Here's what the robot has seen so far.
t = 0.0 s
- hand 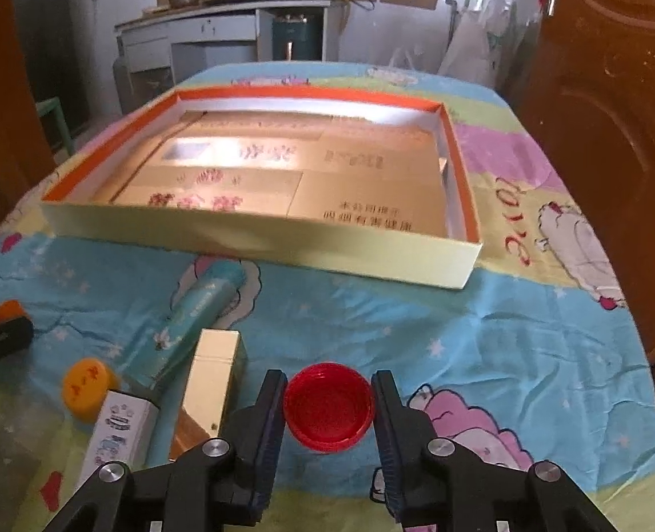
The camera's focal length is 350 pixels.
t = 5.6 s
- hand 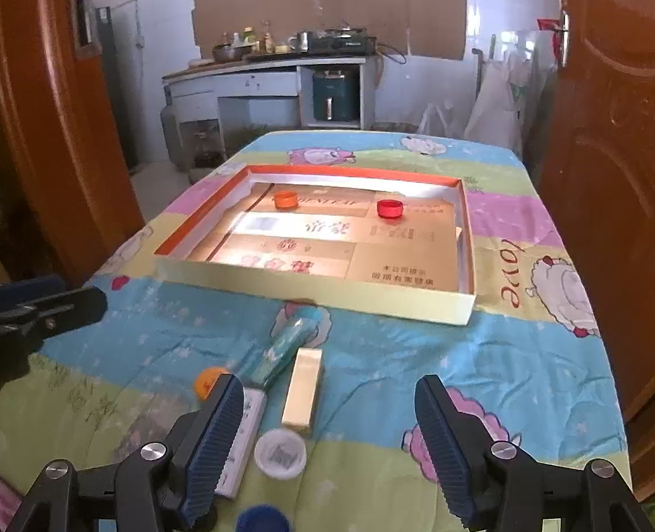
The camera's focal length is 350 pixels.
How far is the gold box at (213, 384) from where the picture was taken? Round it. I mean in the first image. Roughly 13 centimetres.
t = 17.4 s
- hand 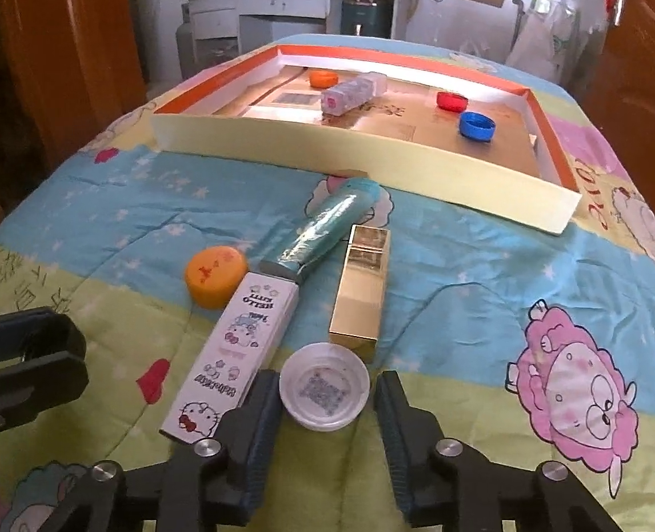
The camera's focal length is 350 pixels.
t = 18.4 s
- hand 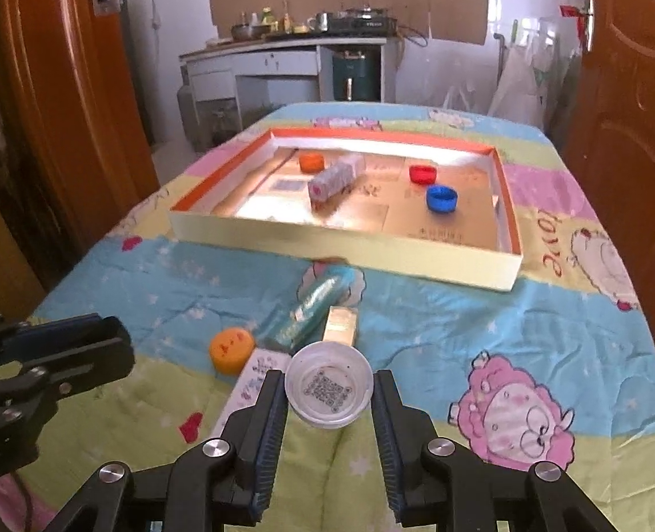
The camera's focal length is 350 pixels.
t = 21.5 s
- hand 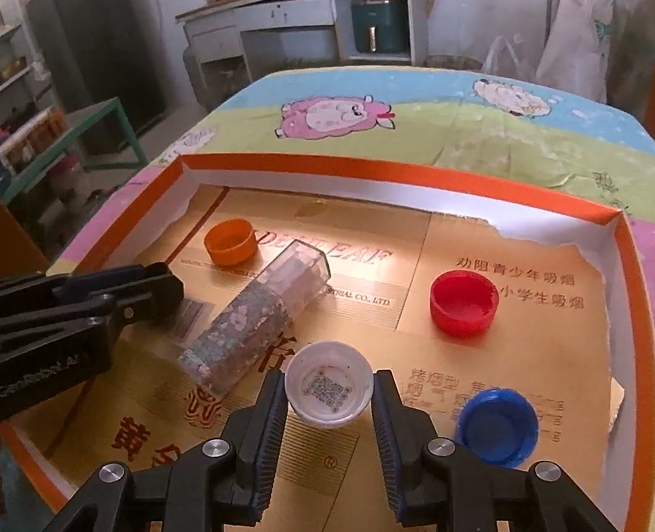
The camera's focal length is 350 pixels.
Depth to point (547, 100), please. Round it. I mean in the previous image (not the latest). Roughly 122 centimetres.
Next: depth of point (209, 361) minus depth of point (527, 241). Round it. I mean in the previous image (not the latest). Roughly -8 centimetres.
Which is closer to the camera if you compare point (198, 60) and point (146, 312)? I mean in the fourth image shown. Point (146, 312).
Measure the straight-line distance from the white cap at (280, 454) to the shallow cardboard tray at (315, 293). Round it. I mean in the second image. Roughly 14 centimetres.
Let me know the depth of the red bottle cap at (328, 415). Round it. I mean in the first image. Roughly 11 centimetres.
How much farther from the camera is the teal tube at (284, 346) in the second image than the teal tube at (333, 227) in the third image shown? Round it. 8 centimetres.
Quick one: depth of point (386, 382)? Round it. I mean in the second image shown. Roughly 23 centimetres.
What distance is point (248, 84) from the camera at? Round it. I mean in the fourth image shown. Roughly 185 centimetres.
